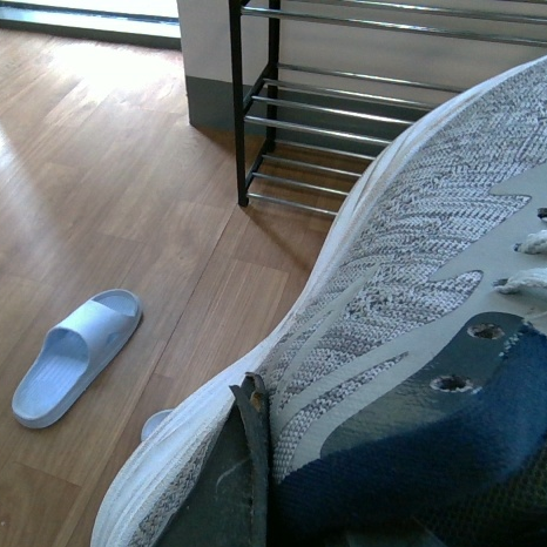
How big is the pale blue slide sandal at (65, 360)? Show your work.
Actual size ≈ 24.4 cm
Edge pixels: (17, 417), (127, 291)
Size in pixels = sqrt((127 - 17)^2 + (417 - 291)^2) = 167 px
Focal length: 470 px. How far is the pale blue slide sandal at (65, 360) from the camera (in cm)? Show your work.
Distance from the camera = focal length * actual size / size in pixels = 470 * 24.4 / 167 = 68.7 cm
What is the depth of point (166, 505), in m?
0.10
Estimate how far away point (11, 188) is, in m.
0.99
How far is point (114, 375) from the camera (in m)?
0.69
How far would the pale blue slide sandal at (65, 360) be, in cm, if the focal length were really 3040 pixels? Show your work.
Distance from the camera = focal length * actual size / size in pixels = 3040 * 24.4 / 167 = 444.2 cm
